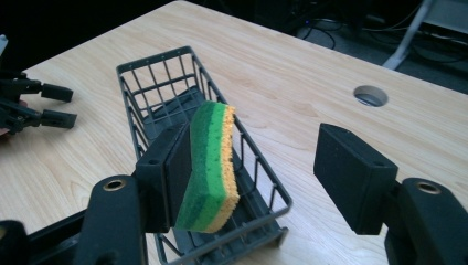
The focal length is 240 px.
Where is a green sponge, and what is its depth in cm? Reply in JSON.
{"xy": [210, 201], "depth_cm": 15.1}
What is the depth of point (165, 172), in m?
0.071
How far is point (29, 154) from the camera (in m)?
0.332
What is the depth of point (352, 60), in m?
0.432
